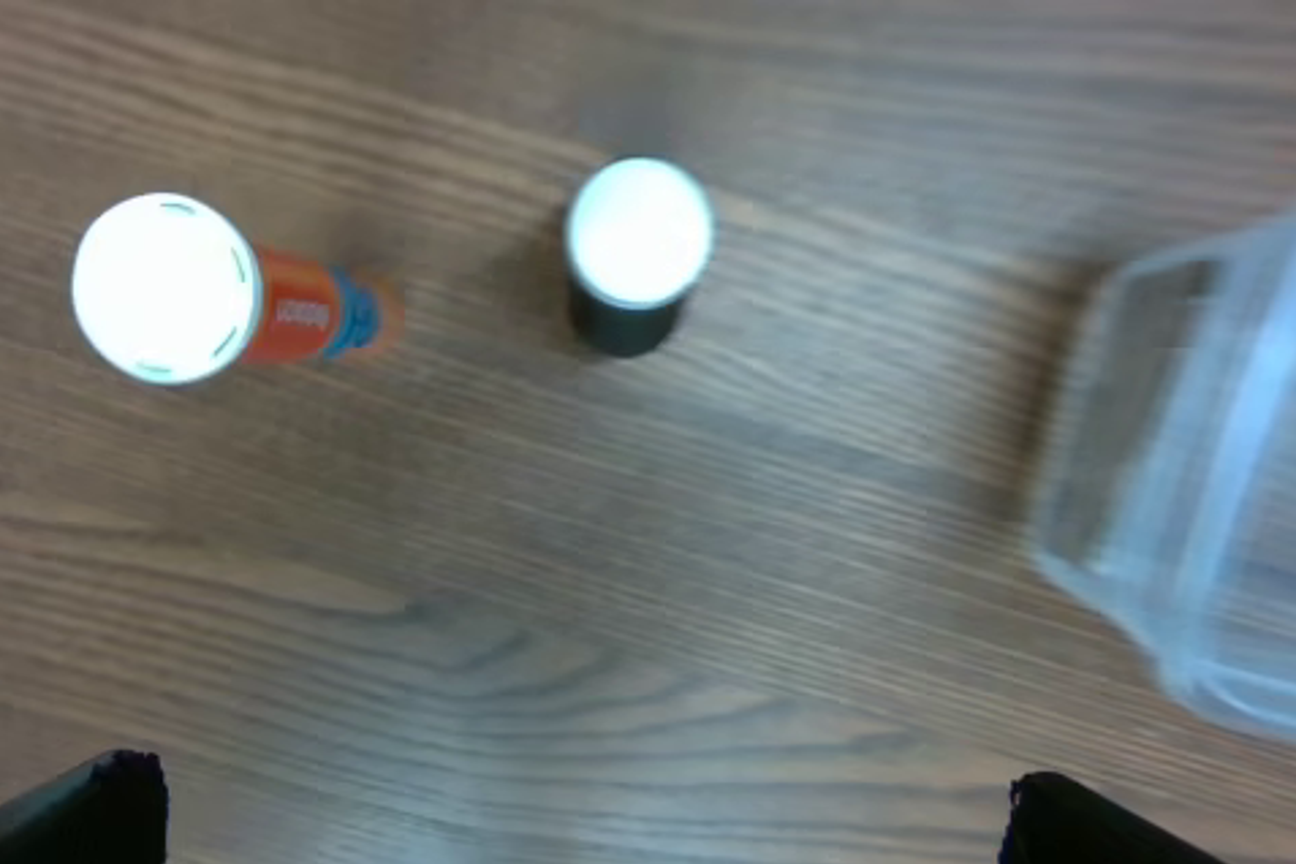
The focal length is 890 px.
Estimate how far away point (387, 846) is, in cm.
32.3
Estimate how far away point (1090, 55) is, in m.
0.28
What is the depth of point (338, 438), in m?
0.30
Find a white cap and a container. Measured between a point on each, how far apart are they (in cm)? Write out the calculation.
White cap: at (164, 267), depth ≈ 16.2 cm
Container: at (1264, 368), depth ≈ 19.3 cm
Difference across the image ≈ 22.8 cm
Depth difference = 19.3 − 16.2 = 3.1 cm
Total distance = √(difference across the image² + depth difference²) = √(22.8² + 3.1²) = 23.0 cm
